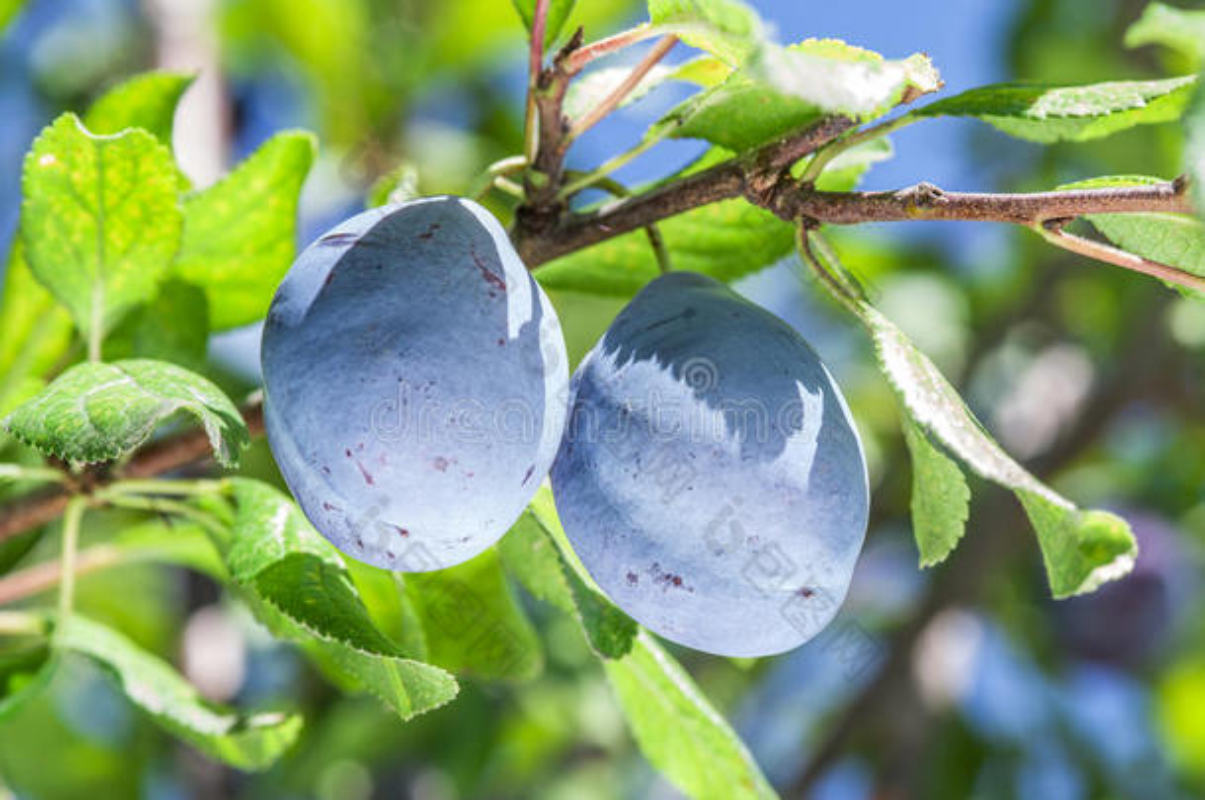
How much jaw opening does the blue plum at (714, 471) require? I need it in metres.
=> 0.034
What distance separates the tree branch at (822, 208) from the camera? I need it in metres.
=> 0.222
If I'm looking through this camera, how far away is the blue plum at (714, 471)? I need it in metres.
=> 0.211
